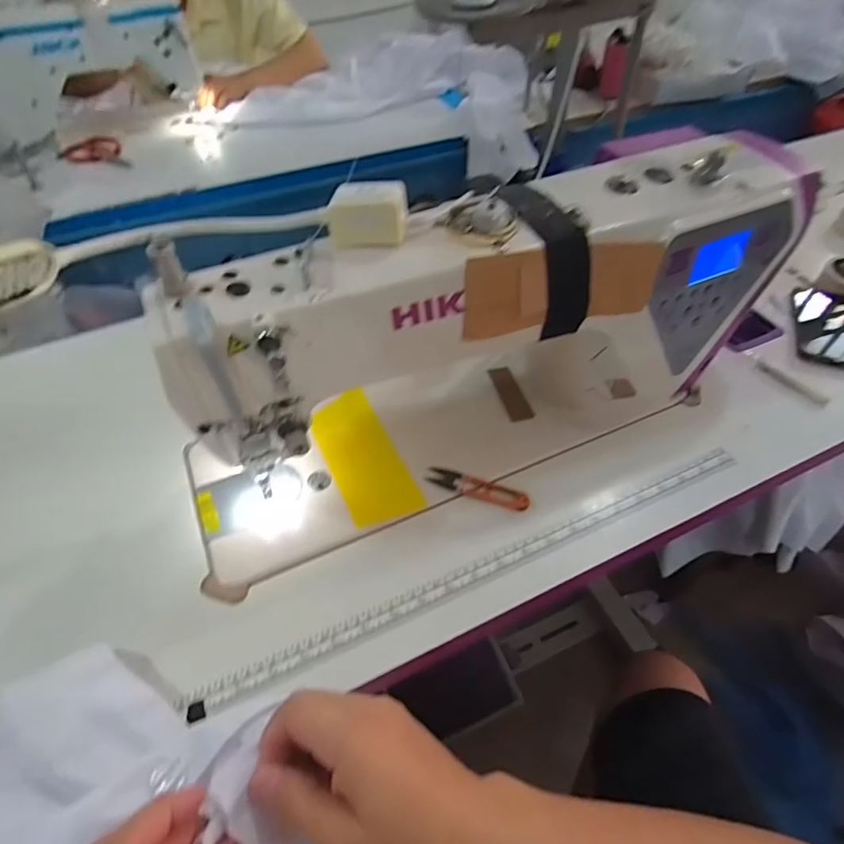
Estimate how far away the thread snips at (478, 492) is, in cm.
50.5
